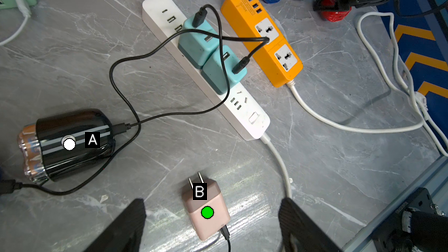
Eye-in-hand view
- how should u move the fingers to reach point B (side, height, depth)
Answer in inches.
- 0.3 inches left, 3.8 inches down and 2.5 inches forward
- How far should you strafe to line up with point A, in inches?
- 5.1 inches left
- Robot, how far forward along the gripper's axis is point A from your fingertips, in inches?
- 2.6 inches
